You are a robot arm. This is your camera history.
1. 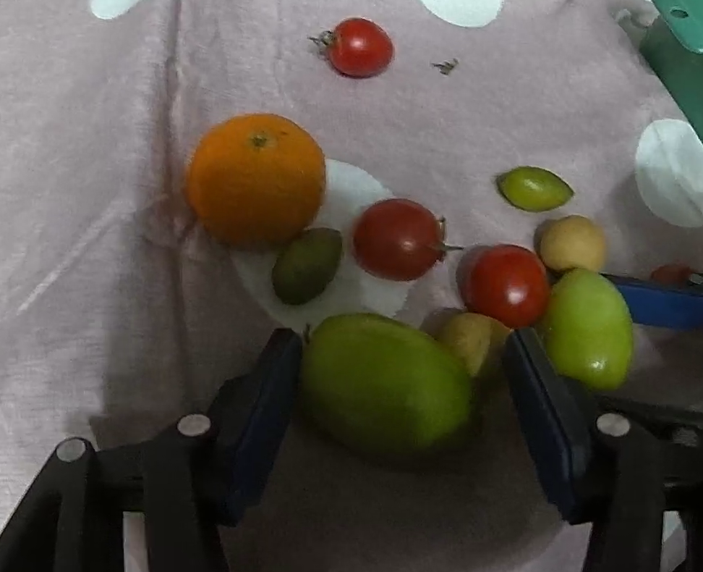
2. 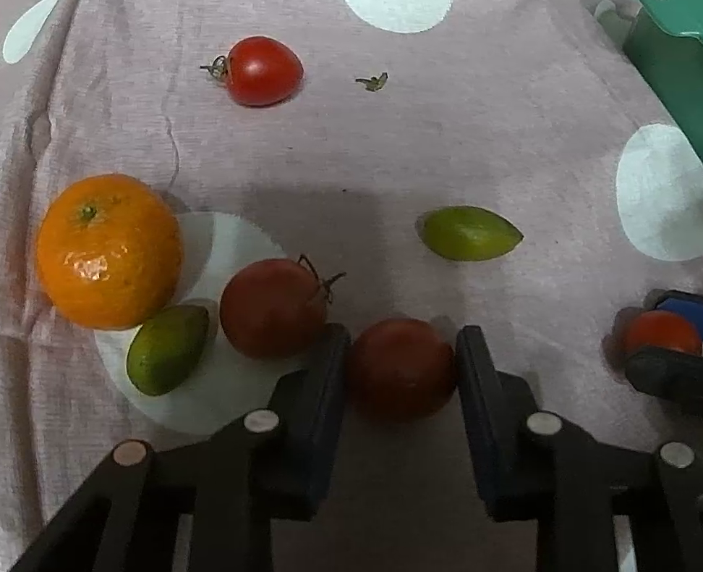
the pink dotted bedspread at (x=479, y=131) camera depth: 174 millimeters
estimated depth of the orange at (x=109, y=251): 96 millimeters
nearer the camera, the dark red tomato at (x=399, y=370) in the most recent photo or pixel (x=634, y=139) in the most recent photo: The dark red tomato at (x=399, y=370) in the most recent photo
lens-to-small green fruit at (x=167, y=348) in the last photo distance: 109 millimeters
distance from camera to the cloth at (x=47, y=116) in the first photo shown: 141 millimeters
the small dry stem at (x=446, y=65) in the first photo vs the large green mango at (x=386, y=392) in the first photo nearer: The large green mango
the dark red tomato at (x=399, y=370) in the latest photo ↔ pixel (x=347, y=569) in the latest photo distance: 58 millimeters
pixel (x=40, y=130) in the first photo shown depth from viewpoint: 139 millimeters
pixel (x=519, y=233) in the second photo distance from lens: 145 millimeters
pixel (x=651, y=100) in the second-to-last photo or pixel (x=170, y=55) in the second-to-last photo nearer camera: Pixel (x=170, y=55) in the second-to-last photo
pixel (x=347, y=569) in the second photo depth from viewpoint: 102 millimeters
